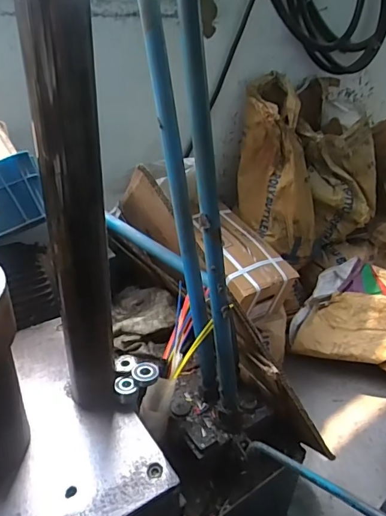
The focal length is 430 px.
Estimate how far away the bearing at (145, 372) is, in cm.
65.0
